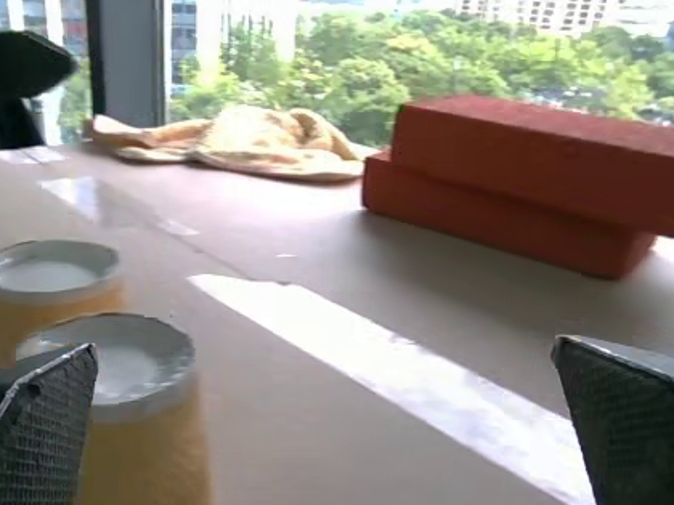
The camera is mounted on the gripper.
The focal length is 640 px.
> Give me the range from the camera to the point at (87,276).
about 223mm
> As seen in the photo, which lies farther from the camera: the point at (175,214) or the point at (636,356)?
the point at (175,214)
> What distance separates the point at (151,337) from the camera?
about 184mm
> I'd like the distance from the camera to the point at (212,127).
about 734mm
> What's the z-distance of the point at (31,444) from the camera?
about 72mm
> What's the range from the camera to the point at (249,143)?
about 716mm
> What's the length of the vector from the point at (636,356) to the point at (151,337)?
about 135mm
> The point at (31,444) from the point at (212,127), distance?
about 691mm
